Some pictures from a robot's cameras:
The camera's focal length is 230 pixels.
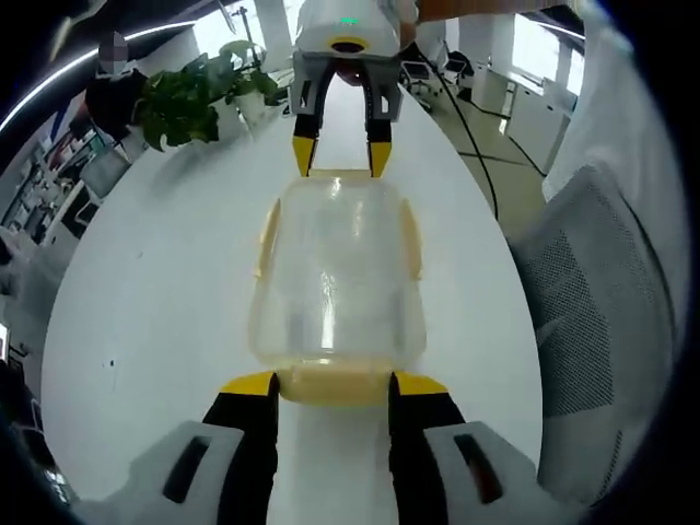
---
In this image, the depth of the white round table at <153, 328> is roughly 24 centimetres.
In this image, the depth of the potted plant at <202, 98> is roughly 35 centimetres.
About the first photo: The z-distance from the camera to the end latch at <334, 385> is 11 centimetres.
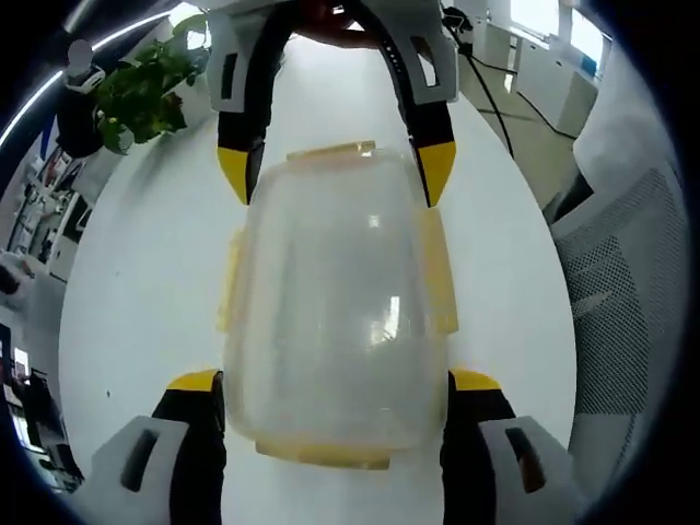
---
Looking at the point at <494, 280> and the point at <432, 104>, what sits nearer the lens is the point at <432, 104>.
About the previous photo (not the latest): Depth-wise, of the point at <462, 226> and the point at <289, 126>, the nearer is the point at <462, 226>.
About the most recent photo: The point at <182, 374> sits 18 centimetres from the camera.
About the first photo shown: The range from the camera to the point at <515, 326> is 20 centimetres.
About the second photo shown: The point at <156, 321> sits 21 centimetres from the camera.
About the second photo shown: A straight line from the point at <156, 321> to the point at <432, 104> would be 34 centimetres long.
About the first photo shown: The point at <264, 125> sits 54 centimetres from the camera.
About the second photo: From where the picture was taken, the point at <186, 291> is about 22 centimetres away.
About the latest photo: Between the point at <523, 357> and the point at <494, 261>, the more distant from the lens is the point at <494, 261>.
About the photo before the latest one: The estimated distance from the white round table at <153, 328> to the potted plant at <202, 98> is 48 centimetres.
